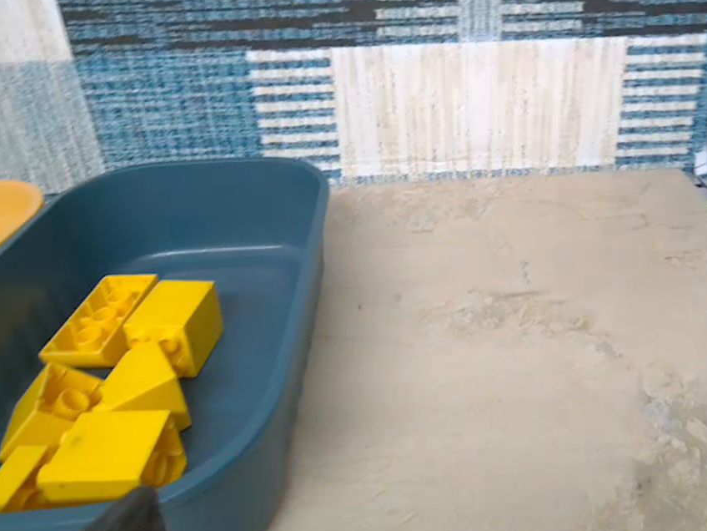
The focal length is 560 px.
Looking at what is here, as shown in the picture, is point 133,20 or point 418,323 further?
point 133,20

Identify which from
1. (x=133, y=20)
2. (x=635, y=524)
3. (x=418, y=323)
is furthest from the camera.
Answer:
(x=133, y=20)

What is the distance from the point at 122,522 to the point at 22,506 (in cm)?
18.3

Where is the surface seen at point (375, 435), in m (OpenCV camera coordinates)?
(0.013, 0.075, 0.279)

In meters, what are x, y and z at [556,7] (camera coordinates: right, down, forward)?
(0.169, -0.200, 0.429)

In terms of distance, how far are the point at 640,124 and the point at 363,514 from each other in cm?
40.0

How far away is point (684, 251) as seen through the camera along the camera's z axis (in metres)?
0.364

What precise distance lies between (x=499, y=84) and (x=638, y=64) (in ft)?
0.399

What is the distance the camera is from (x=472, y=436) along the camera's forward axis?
0.891 feet

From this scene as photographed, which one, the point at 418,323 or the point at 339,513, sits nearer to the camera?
the point at 339,513

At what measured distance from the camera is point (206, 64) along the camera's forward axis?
1.593ft

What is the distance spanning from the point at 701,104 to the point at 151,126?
49.0 cm

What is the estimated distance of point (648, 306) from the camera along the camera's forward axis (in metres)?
0.325

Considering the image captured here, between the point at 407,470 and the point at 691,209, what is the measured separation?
30.6cm

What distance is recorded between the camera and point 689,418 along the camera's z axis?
10.29 inches

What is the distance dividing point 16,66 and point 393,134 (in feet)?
1.029

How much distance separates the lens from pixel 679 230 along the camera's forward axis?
0.384 metres

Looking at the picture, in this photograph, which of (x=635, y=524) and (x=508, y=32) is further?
(x=508, y=32)

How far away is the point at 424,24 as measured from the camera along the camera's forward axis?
44.9 cm

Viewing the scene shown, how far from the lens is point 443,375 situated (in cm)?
30.4

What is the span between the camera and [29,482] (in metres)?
0.247

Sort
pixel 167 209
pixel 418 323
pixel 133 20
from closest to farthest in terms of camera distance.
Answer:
1. pixel 418 323
2. pixel 167 209
3. pixel 133 20

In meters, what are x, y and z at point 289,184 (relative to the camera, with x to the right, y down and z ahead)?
(-0.039, -0.052, 0.382)
